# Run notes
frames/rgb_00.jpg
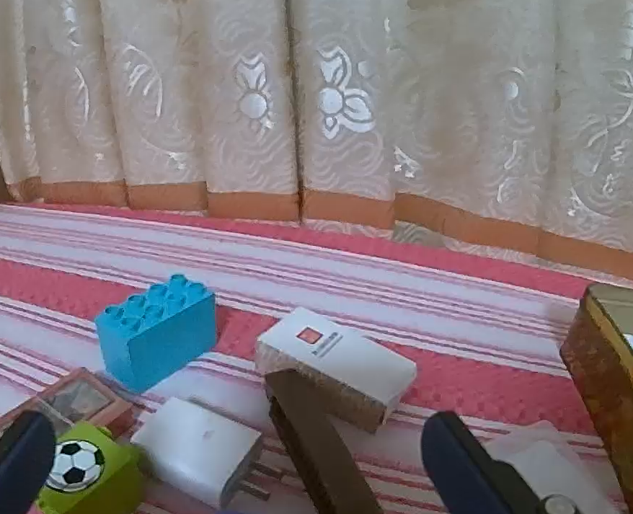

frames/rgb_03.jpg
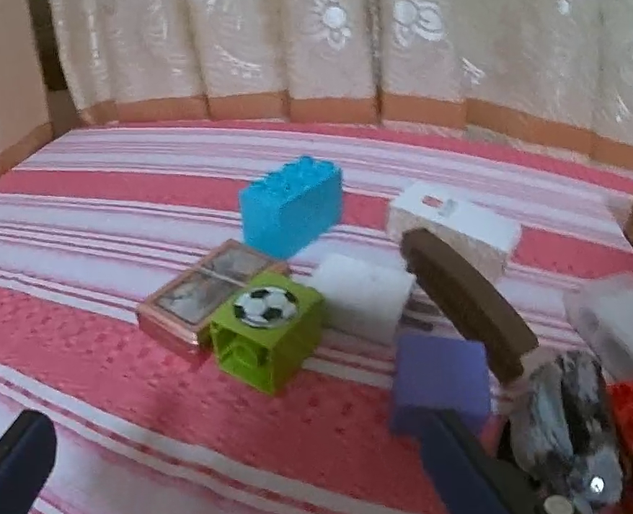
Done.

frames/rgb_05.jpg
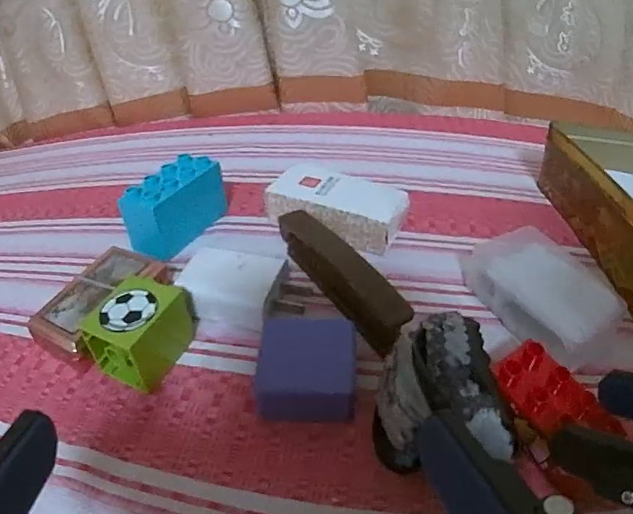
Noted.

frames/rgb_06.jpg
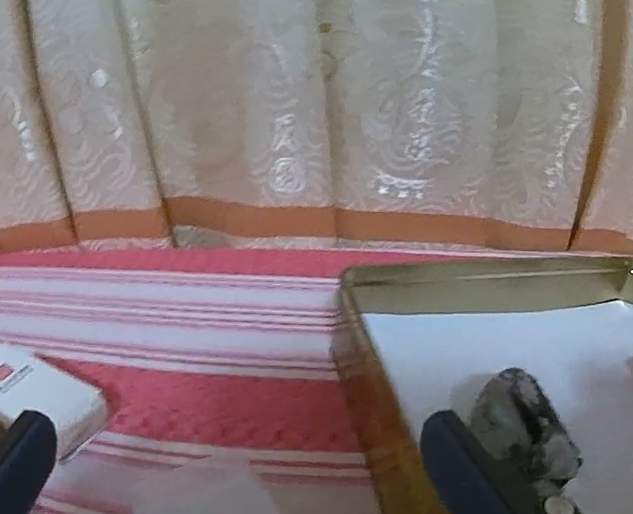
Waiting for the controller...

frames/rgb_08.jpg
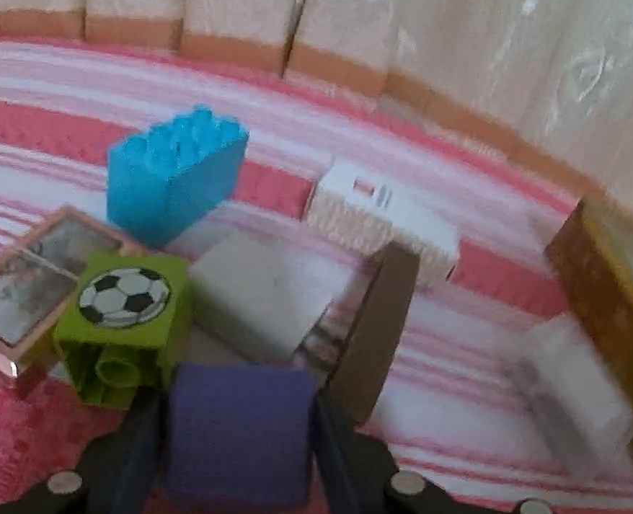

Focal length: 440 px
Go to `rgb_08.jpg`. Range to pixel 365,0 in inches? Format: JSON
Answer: {"result_in": 12.7}
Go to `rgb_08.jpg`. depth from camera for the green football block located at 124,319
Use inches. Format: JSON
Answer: {"result_in": 4.2}
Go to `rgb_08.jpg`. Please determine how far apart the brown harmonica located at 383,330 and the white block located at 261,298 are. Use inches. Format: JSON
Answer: {"result_in": 1.8}
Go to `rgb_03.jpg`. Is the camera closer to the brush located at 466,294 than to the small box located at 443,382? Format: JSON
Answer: {"result": false}
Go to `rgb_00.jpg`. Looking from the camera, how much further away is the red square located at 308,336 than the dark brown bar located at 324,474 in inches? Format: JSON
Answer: {"result_in": 2.9}
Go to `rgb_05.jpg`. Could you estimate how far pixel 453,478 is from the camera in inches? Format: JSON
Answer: {"result_in": 3.5}
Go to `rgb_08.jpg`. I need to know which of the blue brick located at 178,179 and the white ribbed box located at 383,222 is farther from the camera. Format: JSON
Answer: {"result": "white ribbed box"}
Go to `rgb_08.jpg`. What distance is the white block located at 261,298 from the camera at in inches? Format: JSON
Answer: {"result_in": 6.0}
